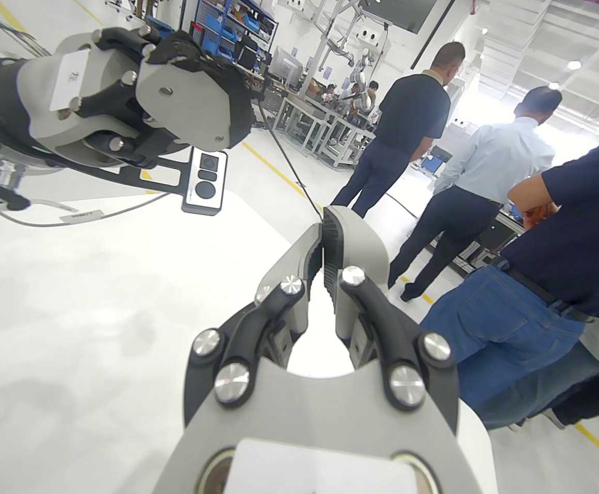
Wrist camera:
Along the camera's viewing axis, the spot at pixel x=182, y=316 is 46 centimetres out.
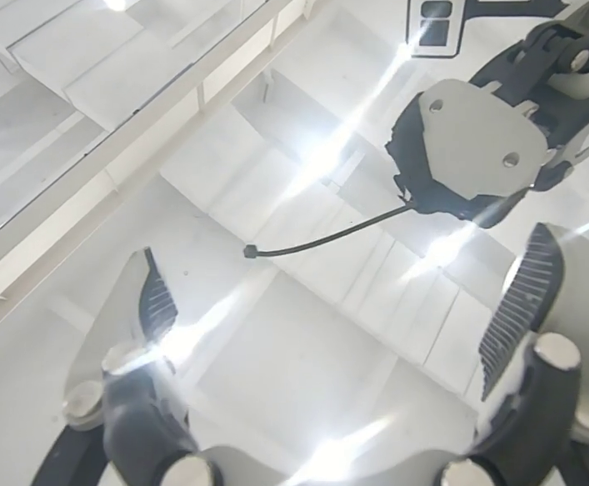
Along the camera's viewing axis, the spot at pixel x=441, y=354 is 486 centimetres out.
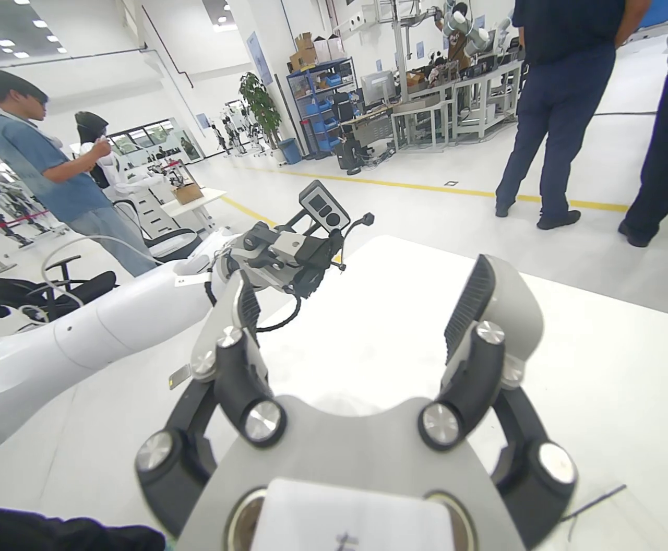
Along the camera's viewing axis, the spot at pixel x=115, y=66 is 472 centimetres out.
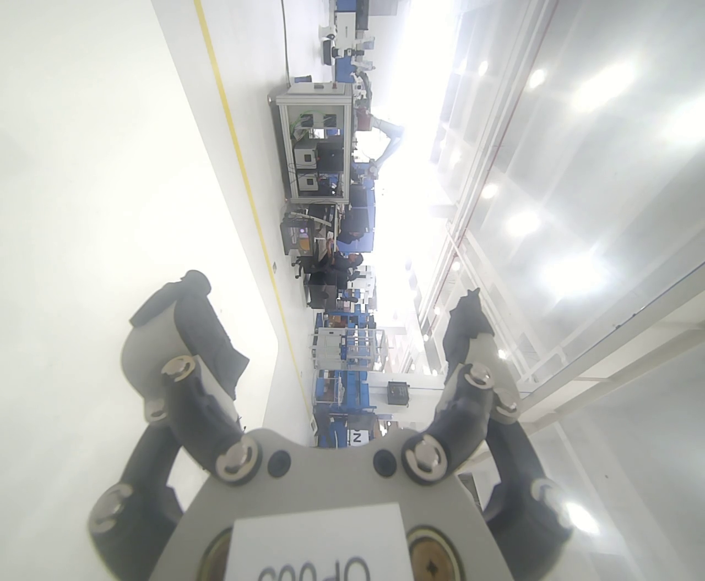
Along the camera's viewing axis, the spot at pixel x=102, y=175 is 26 centimetres out.
